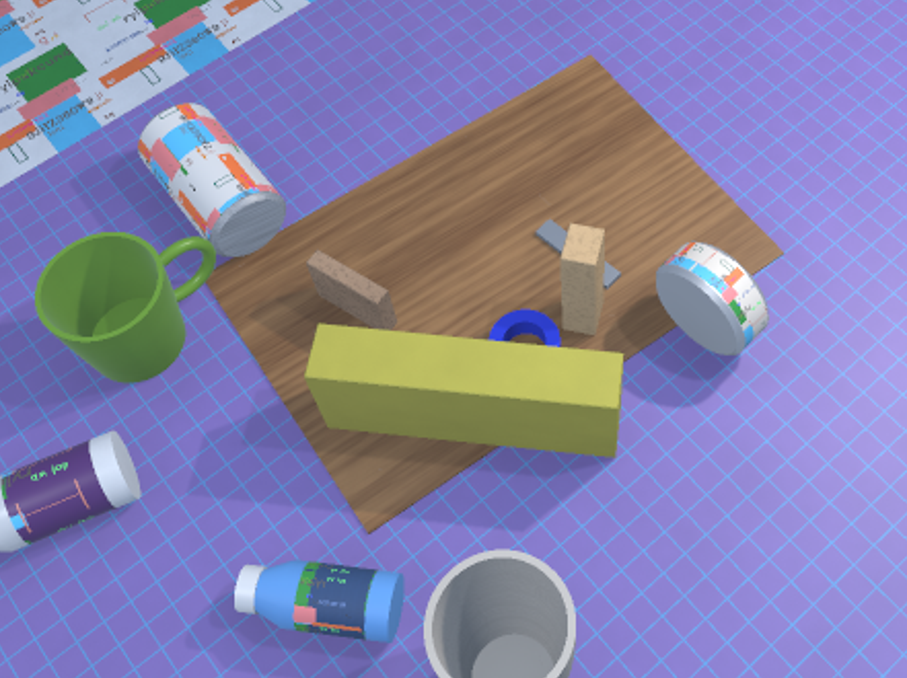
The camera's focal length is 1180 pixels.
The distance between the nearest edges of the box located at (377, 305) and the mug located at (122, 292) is 2.8 inches.
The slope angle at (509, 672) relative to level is 0 deg.
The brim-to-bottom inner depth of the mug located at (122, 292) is 3.0 inches.
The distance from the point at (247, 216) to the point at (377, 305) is 5.2 inches.
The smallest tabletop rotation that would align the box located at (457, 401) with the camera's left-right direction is 9 deg.
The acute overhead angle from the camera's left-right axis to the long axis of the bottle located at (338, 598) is 10 deg.
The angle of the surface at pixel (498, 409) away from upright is 0 deg.
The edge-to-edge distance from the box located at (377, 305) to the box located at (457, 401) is 1.5 inches.
